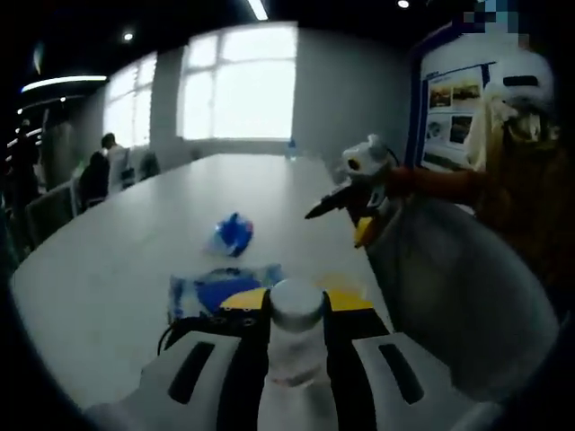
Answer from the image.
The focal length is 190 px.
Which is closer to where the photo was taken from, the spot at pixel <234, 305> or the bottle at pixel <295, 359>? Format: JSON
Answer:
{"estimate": "spot at pixel <234, 305>"}
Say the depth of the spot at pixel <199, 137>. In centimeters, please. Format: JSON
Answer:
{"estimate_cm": 236.8}
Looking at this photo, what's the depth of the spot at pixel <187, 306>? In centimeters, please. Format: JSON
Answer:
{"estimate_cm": 24.0}
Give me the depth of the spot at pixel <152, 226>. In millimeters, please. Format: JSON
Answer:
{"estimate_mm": 464}
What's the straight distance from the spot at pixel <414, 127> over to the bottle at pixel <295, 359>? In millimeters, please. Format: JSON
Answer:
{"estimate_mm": 2445}
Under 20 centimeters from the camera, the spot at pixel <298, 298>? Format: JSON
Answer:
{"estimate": true}
